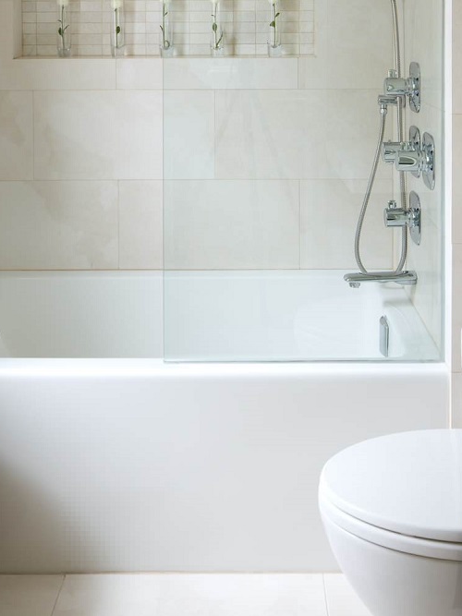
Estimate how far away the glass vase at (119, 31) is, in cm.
325.4
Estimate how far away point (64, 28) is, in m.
3.28
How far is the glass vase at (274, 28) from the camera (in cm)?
246.8
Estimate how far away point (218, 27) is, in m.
2.51
